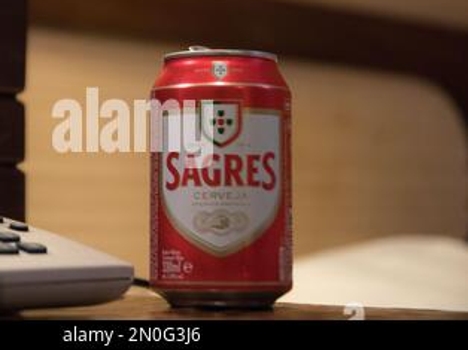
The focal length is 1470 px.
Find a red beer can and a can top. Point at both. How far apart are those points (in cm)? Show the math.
Red beer can: pixel (222, 180), depth ≈ 66.6 cm
Can top: pixel (219, 54), depth ≈ 68.4 cm
Difference in the image plane ≈ 5.8 cm
Depth difference = 68.4 - 66.6 = 1.8 cm
Distance = √(difference in the image plane² + depth difference²) = √(5.8² + 1.8²) = 6.1 cm
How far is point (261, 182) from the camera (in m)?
0.67
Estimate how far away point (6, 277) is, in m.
0.61
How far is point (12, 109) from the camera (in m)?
0.81
